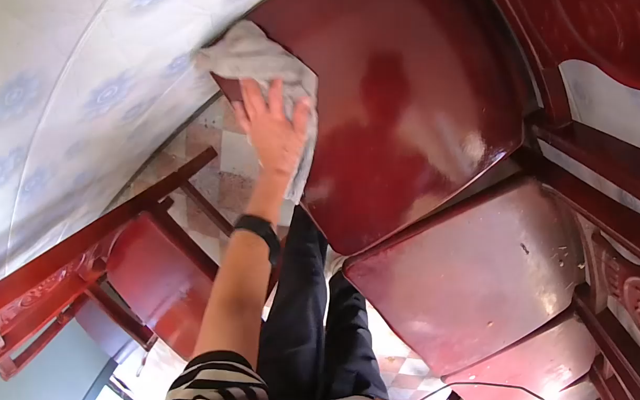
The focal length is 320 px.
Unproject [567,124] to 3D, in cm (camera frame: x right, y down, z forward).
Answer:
(33.4, -9.7, 33.3)

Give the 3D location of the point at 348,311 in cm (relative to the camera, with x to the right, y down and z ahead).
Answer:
(6.9, 29.5, 81.5)

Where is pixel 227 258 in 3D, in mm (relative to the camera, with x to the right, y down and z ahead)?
(-105, 66, 352)

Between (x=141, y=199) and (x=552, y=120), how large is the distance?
78.3cm

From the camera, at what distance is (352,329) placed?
73.6 cm

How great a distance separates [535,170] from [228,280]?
0.52m

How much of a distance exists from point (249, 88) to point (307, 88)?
0.09 meters

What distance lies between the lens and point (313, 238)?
693mm

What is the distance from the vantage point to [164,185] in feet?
2.41

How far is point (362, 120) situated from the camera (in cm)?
101.6

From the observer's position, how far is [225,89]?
490 millimetres

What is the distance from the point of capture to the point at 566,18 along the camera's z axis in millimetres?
202

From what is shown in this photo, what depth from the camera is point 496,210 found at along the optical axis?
478 millimetres

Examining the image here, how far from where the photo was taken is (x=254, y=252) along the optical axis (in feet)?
1.19

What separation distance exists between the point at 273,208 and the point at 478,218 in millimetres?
330

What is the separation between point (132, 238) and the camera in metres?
0.77
